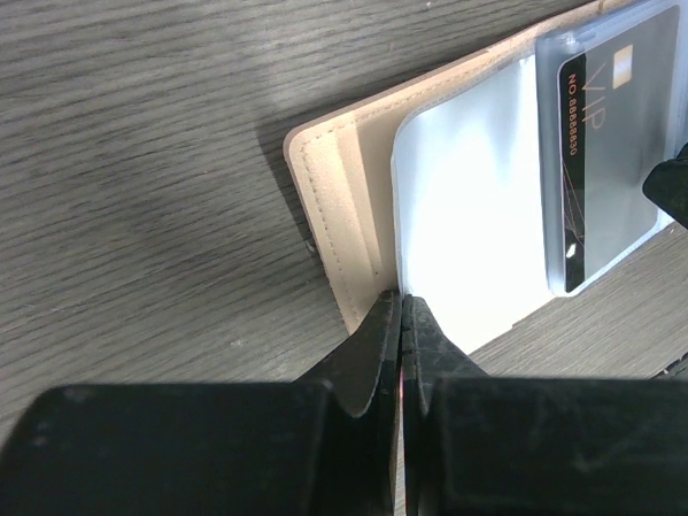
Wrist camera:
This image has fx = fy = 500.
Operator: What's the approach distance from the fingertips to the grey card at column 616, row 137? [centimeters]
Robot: About 4.9 cm along the axis.
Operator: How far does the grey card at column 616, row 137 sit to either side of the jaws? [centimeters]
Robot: It's 7.2 cm to the right.
